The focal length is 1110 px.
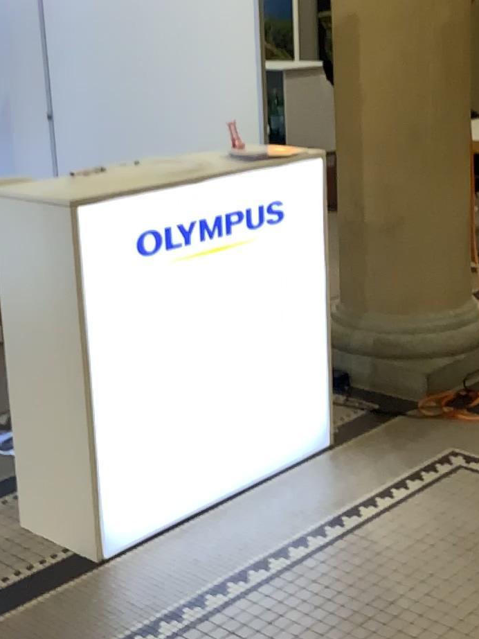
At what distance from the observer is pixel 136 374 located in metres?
3.13

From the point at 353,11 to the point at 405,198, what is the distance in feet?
2.42

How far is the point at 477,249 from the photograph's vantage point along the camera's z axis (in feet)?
14.4

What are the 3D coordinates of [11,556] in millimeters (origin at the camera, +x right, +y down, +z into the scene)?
(-637, 660, 3177)

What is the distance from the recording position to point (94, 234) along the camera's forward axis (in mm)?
2948

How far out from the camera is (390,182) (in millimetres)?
4239

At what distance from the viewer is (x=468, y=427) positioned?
13.0 feet

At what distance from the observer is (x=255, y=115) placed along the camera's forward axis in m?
4.01

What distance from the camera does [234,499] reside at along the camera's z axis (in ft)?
11.3

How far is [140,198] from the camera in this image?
304 centimetres

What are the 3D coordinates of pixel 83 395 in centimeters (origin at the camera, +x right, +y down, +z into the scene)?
(-42, 20, 302)

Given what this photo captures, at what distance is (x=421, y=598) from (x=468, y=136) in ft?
6.76

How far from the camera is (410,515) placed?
3282mm

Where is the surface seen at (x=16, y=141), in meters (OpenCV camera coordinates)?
(-0.98, -0.78, 4.87)
